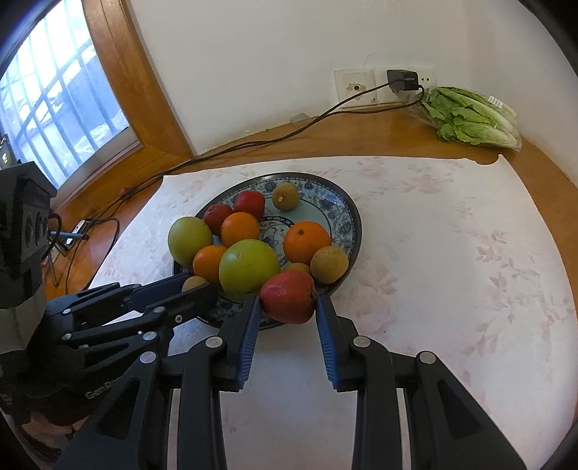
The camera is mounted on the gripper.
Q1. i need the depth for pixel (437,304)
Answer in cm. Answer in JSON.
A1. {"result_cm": 13.0}

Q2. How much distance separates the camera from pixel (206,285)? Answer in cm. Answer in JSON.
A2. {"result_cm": 14.3}

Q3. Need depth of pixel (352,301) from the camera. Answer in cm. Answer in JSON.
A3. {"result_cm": 15.3}

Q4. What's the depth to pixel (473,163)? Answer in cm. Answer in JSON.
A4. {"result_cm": 21.3}

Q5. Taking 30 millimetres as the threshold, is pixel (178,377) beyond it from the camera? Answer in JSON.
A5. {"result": true}

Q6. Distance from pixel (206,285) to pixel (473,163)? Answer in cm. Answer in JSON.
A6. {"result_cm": 34.5}

